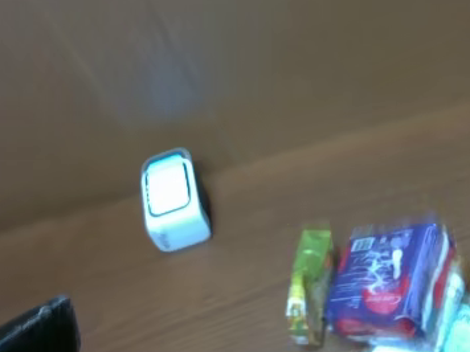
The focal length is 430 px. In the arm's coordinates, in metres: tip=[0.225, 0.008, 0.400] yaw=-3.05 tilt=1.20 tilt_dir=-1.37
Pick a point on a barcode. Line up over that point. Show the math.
Barcode: pixel (362, 244)
Spot straight below the gripper: below the picture
Offset right in the picture: about -0.011 m
Offset up in the picture: about 0.243 m
Picture right, in the arm's axes = (cos(yaw), sin(yaw)) = (cos(-3.05), sin(-3.05)) = (-0.996, -0.091)
Picture up, in the arm's axes = (-sin(yaw), cos(yaw)) = (0.091, -0.996)
Move = offset right * picture right + offset up * picture up = -0.011 * (-0.996, -0.091) + 0.243 * (0.091, -0.996) = (0.033, -0.241) m
New position = tip + move = (0.225, 0.008) + (0.033, -0.241) = (0.258, -0.233) m
Length of the move = sqrt(0.033^2 + (-0.241)^2) = 0.243 m
Lined up already (within 0.02 m)? 0.243 >= 0.02, so no
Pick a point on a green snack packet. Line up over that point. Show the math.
Green snack packet: pixel (315, 253)
Spot straight below the gripper: below the picture
Offset right in the picture: about -0.069 m
Offset up in the picture: about 0.242 m
Picture right, in the arm's axes = (cos(yaw), sin(yaw)) = (cos(-3.05), sin(-3.05)) = (-0.996, -0.091)
Picture up, in the arm's axes = (-sin(yaw), cos(yaw)) = (0.091, -0.996)
Move = offset right * picture right + offset up * picture up = -0.069 * (-0.996, -0.091) + 0.242 * (0.091, -0.996) = (0.091, -0.235) m
New position = tip + move = (0.225, 0.008) + (0.091, -0.235) = (0.316, -0.227) m
Length of the move = sqrt(0.091^2 + (-0.235)^2) = 0.252 m
Lined up already (within 0.02 m)? 0.252 >= 0.02, so no
